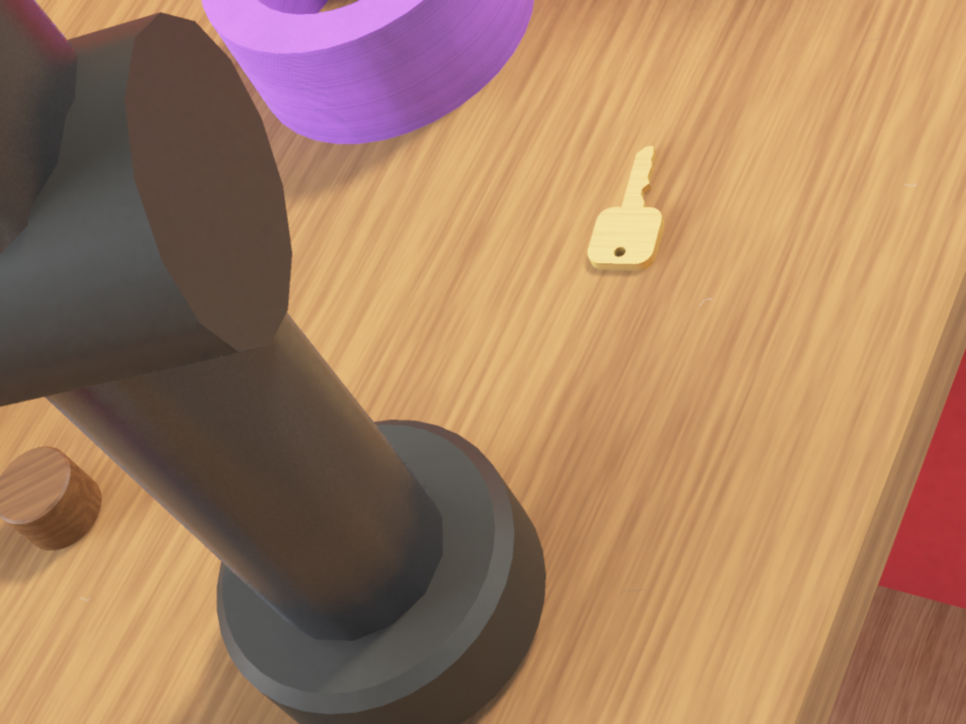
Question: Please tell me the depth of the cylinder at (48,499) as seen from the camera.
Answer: The depth is 51.4 centimetres.

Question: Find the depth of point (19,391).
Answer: About 32.1 centimetres.

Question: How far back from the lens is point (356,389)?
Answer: It's roughly 52.2 centimetres from the lens.

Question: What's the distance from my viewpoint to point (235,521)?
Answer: 37.6 centimetres, roughly.

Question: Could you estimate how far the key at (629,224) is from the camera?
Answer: Maybe 51.4 centimetres.

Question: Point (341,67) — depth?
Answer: It's roughly 55.0 centimetres from the lens.

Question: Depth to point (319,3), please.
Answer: Roughly 62.9 centimetres from the viewpoint.

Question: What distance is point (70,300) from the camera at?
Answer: Somewhere near 29.7 centimetres.

